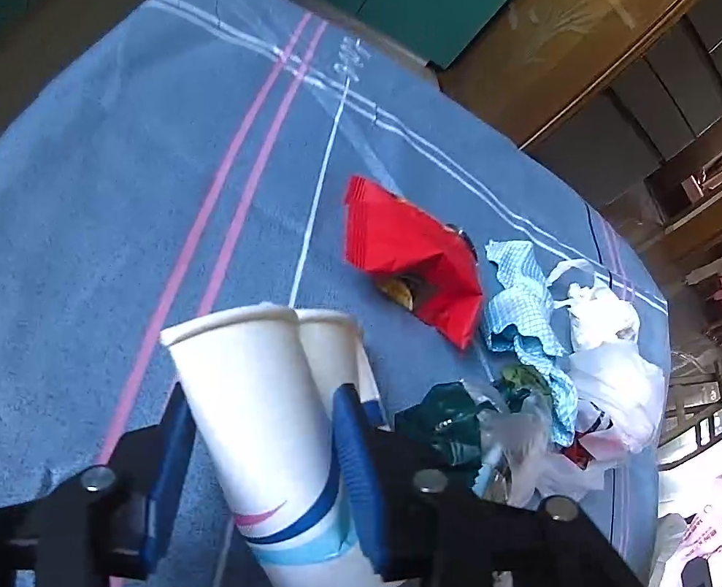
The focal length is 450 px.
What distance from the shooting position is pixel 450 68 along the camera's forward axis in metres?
1.617

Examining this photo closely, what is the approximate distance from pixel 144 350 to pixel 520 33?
1584mm

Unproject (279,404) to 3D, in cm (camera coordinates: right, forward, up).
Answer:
(-1.9, 10.2, -2.6)

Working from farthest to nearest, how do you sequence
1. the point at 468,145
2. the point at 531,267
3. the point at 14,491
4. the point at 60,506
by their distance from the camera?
1. the point at 468,145
2. the point at 531,267
3. the point at 14,491
4. the point at 60,506

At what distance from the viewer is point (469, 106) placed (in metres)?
1.464

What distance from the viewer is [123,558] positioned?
58mm

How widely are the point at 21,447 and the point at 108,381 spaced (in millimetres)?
36

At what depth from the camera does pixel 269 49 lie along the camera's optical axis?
0.248 meters

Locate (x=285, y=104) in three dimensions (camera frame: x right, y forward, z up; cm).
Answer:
(-3.9, 23.1, 10.5)

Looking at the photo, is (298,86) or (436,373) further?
(298,86)

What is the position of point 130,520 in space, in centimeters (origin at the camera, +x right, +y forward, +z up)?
(-3.9, 6.5, -4.1)

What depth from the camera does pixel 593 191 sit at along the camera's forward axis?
6.260ft

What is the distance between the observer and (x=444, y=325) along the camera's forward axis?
8.31 inches

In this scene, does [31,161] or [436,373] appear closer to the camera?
[31,161]

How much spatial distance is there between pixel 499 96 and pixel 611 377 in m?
1.344

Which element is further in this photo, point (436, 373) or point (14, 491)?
point (436, 373)

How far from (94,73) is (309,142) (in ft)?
0.382

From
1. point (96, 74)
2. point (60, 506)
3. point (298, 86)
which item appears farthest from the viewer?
point (298, 86)

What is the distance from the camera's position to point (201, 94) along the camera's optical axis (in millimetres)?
199

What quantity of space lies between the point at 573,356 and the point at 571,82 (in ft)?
3.656

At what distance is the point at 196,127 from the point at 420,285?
0.412 ft

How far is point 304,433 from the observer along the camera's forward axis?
10.3 centimetres

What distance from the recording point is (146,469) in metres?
0.076
